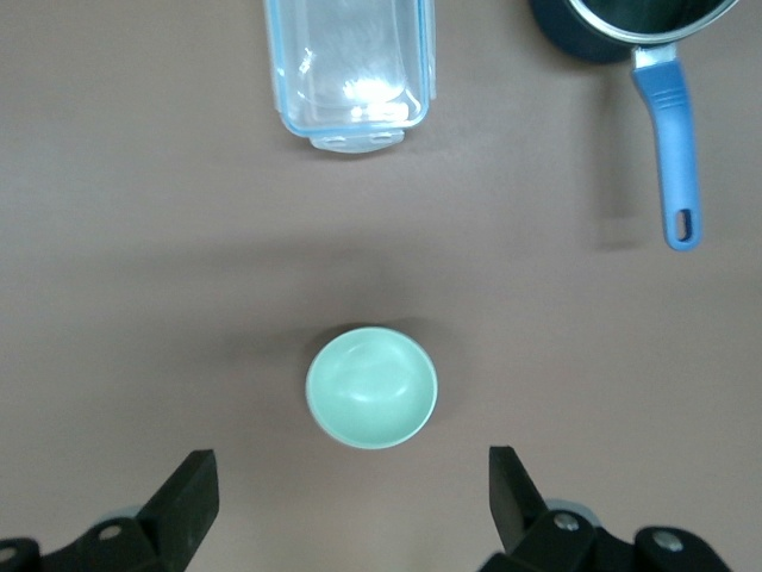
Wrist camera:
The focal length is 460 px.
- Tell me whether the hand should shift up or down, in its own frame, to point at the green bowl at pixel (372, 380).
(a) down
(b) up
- (a) down
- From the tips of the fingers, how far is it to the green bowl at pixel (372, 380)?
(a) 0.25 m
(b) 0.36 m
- (b) 0.36 m
